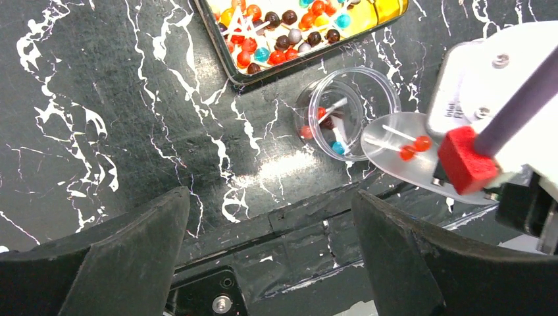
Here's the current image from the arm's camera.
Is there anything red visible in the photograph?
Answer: Yes, several red items are visible in the photograph.
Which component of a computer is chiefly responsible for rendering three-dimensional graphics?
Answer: The graphics processing unit (GPU).
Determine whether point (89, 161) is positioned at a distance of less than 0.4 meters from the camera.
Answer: yes
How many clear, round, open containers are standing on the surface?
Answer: One.
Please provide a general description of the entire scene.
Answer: A dark surface with white veining holds a black-rimmed tray of small, colourful, rounded items and a clear round container with a few similar items inside. On the right, a mechanical device with a transparent, scoop-like part carries a few small red items and a white stick. Dark gripper fingers extend into the lower part of the view.
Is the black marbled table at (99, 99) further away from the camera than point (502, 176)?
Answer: yes
